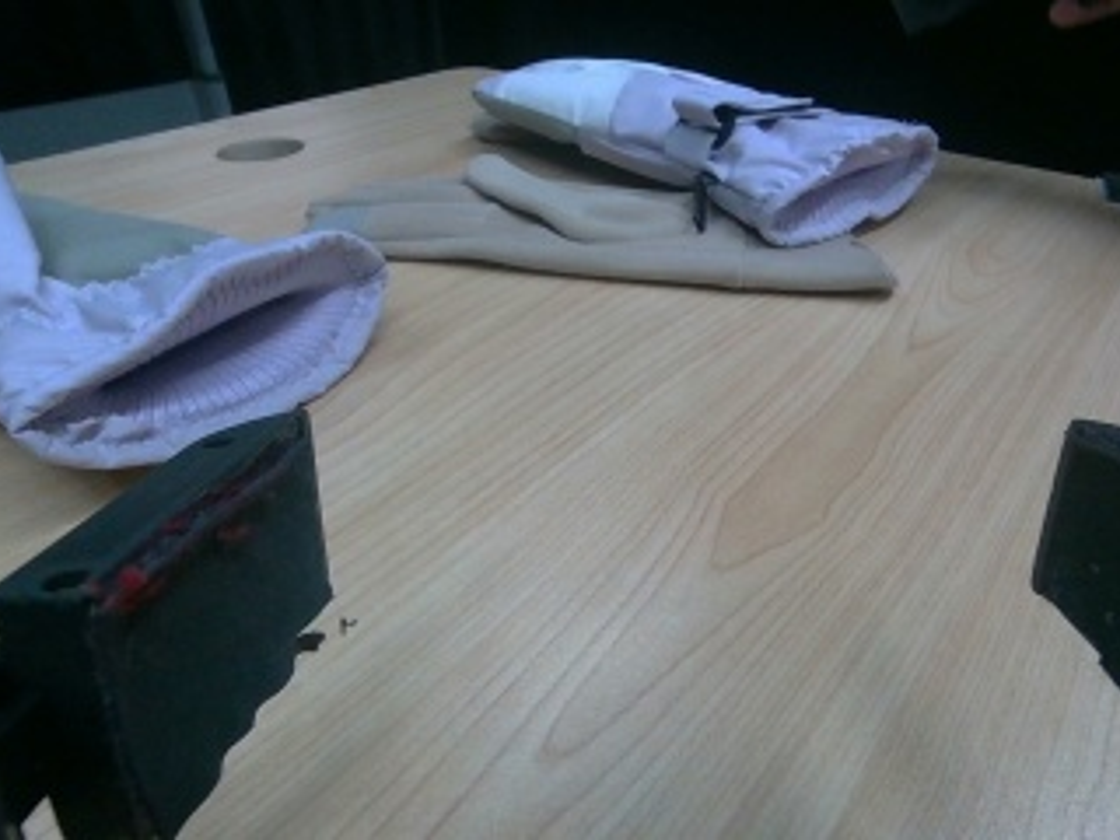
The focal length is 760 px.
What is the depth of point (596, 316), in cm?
27.9
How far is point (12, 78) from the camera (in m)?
1.000
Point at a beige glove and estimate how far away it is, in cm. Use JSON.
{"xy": [519, 218], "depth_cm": 32.0}
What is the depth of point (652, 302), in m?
0.288
